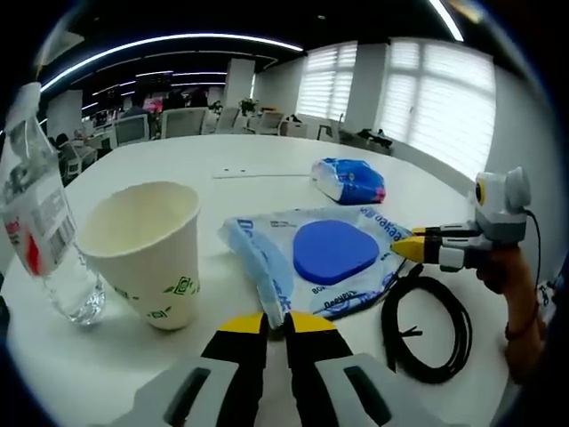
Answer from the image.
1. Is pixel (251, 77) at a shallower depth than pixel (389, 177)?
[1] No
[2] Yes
[1] No
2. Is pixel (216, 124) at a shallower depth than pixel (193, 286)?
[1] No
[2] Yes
[1] No
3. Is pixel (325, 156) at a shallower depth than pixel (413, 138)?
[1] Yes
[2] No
[1] Yes
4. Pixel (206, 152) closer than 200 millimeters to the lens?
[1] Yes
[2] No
[2] No
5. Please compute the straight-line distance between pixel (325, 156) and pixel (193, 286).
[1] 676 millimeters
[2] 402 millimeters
[1] 676 millimeters
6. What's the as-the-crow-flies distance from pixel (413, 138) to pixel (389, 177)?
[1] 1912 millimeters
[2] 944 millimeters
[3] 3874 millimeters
[1] 1912 millimeters
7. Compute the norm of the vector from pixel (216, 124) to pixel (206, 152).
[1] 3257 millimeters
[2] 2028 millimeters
[2] 2028 millimeters
